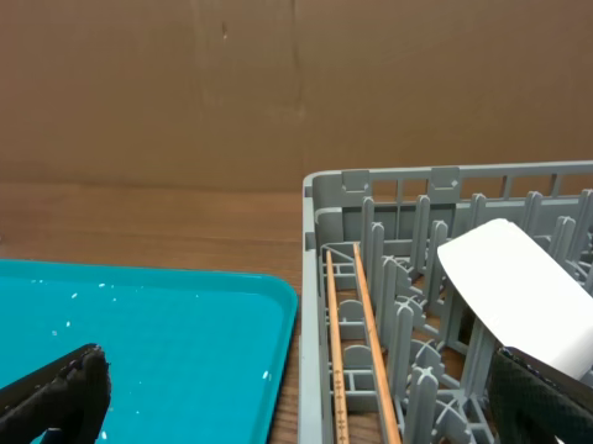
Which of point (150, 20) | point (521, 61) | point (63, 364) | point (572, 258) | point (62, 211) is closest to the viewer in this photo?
point (63, 364)

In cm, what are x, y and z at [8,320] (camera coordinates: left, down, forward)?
(27.9, 9.5, 38.6)

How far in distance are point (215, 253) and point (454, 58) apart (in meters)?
0.385

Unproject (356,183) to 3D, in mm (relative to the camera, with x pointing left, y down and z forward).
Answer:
(-63, -41, 419)

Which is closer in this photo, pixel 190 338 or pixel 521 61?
pixel 190 338

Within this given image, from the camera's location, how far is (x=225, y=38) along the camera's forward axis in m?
0.553

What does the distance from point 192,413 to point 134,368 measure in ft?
0.239

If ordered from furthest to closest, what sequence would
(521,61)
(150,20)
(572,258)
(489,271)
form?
1. (150,20)
2. (521,61)
3. (572,258)
4. (489,271)

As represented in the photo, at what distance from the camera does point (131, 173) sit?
2.283 feet

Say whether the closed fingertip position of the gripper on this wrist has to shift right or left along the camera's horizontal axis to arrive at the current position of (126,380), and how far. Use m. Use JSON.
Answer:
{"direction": "left", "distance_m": 0.134}

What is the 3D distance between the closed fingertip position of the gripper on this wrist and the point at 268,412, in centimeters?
20.2

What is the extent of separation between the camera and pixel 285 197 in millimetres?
623

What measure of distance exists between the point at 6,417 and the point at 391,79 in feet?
1.783

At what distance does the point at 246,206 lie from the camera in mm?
601

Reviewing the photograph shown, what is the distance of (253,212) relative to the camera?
582 millimetres

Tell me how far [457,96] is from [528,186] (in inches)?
6.21

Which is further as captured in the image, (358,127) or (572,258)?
(358,127)

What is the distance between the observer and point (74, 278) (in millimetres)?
442

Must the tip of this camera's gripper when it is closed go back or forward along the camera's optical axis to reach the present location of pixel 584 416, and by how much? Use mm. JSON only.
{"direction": "back", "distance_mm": 31}

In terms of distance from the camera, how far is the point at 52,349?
0.347 meters

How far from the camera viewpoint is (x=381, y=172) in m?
0.414

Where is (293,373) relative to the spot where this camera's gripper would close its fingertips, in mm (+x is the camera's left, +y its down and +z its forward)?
(3, 85, 223)

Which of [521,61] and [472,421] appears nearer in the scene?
[472,421]

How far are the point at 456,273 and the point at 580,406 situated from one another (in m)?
0.201

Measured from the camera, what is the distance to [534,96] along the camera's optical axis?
50.1 centimetres

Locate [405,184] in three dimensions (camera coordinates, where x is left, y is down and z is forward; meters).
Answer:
(-0.119, -0.041, 0.434)

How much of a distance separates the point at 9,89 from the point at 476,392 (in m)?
0.810
